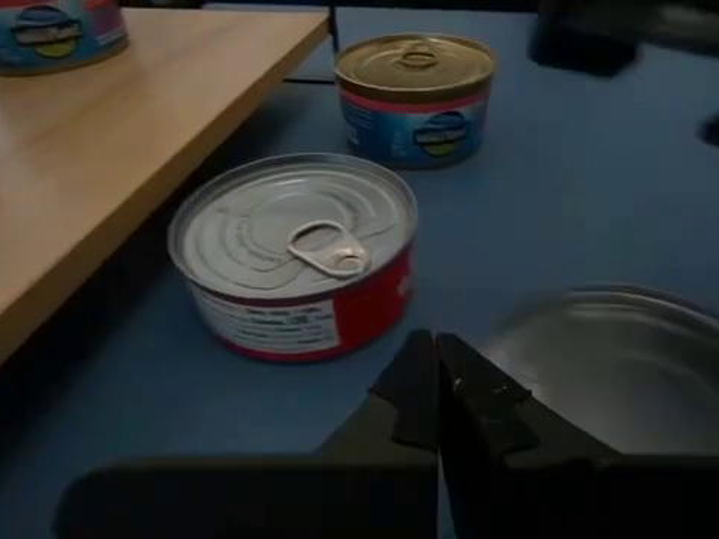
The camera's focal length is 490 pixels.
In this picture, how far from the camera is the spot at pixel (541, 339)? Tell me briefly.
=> The spot at pixel (541, 339) is at a depth of 14.5 centimetres.
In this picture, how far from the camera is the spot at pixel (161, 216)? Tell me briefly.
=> The spot at pixel (161, 216) is at a depth of 23.2 centimetres.
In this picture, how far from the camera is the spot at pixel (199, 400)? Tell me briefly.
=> The spot at pixel (199, 400) is at a depth of 15.6 centimetres.
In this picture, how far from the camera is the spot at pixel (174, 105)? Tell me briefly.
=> The spot at pixel (174, 105) is at a depth of 22.2 centimetres.
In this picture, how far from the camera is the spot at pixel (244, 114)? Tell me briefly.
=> The spot at pixel (244, 114) is at a depth of 23.3 centimetres.
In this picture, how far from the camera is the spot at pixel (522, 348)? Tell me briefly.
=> The spot at pixel (522, 348) is at a depth of 14.4 centimetres.
